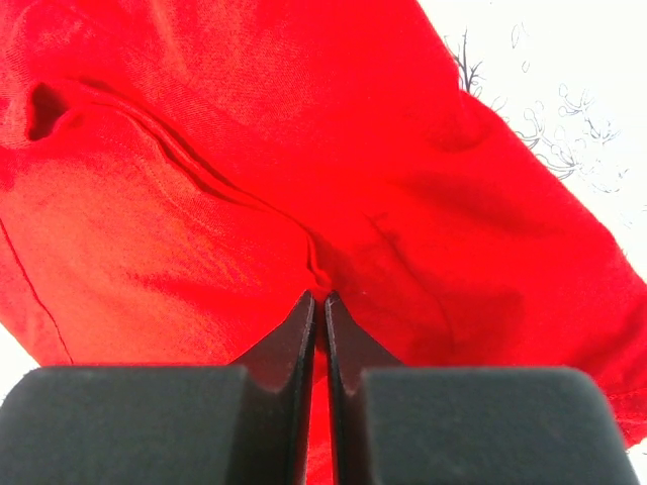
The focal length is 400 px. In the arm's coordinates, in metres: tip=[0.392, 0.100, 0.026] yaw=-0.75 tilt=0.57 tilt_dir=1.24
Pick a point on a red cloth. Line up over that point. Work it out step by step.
Red cloth: at (212, 161)
Going straight down, the gripper lands at: (320, 298)
Error right in the image ≈ -0.040 m
Error up in the image ≈ 0.049 m
Image right, in the arm's axes = (cos(yaw), sin(yaw)) = (cos(-0.75), sin(-0.75)) = (0.732, -0.682)
Image up, in the arm's axes = (-sin(yaw), cos(yaw)) = (0.682, 0.732)
Move = error right · image right + error up · image up = -0.040 · (0.732, -0.682) + 0.049 · (0.682, 0.732) = (0.004, 0.063) m
Goal = tip + move = (0.392, 0.100) + (0.004, 0.063) = (0.396, 0.163) m
Length of the move = √(0.004² + 0.063²) = 0.063 m
Lined up already (within 0.02 m)? 0.063 ≥ 0.02, so no
